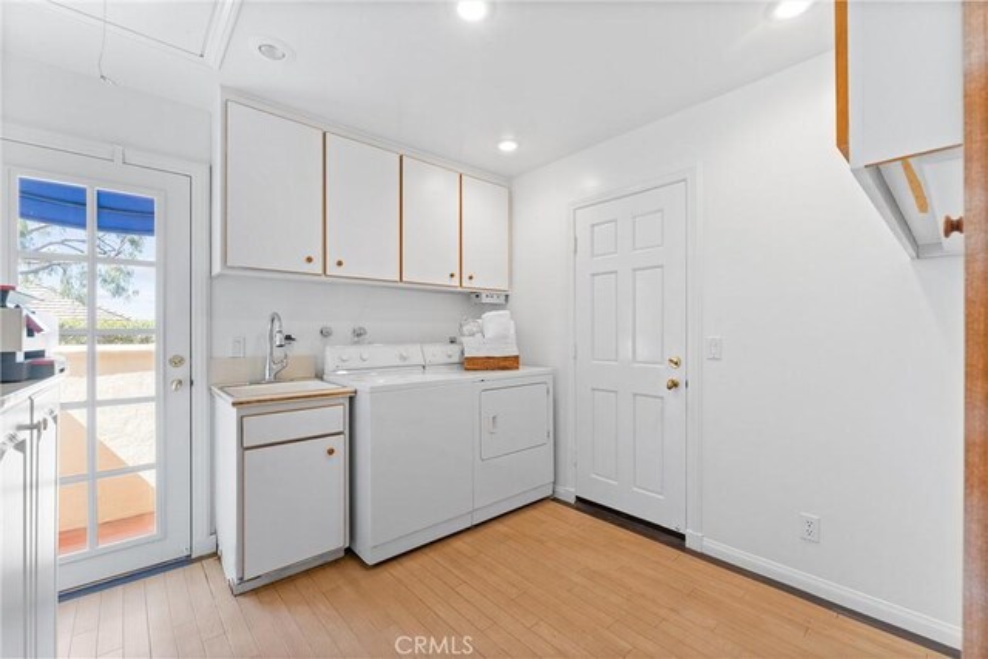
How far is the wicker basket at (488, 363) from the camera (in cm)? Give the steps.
Edges: (462, 364), (519, 362)
Actual size: about 38.7 cm
Size in pixels = sqrt((519 - 462)^2 + (364 - 362)^2) = 57 px
Focal length: about 430 px
Distance = focal length * actual size / size in pixels = 430 * 38.7 / 57 = 291.9 cm
